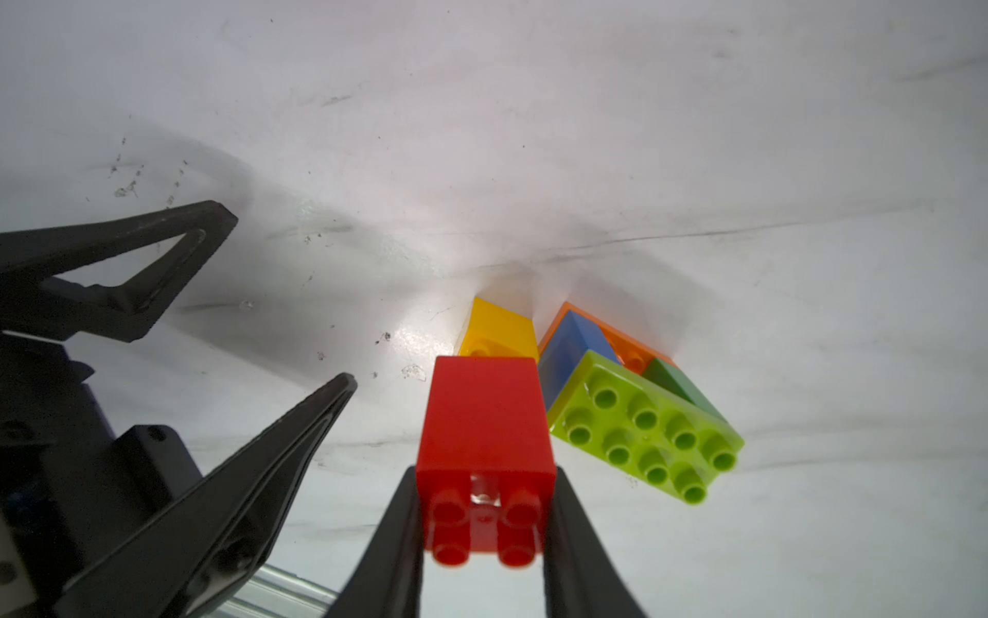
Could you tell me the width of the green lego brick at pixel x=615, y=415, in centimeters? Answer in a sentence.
The physical width of the green lego brick at pixel x=615, y=415 comes out to 3.1 cm.
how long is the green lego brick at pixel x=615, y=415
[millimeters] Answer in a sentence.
Lengthwise, the green lego brick at pixel x=615, y=415 comes in at around 63 mm.
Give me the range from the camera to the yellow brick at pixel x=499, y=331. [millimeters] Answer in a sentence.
The yellow brick at pixel x=499, y=331 lies at roughly 150 mm from the camera.
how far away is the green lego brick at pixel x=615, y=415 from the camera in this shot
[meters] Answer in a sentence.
In camera coordinates, the green lego brick at pixel x=615, y=415 has a depth of 0.122 m.
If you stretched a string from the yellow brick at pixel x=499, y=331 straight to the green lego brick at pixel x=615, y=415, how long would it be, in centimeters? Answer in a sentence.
The straight-line distance between the yellow brick at pixel x=499, y=331 and the green lego brick at pixel x=615, y=415 is 5.5 cm.
